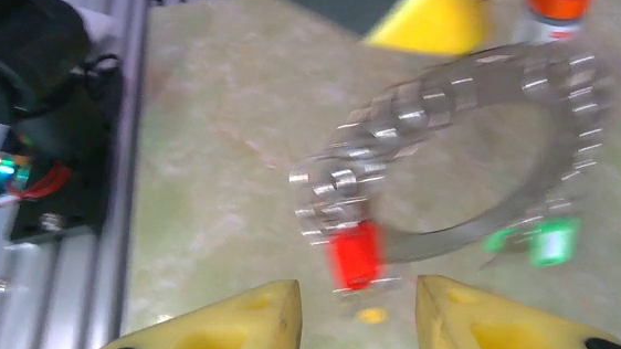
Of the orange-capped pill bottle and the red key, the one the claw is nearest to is the red key.
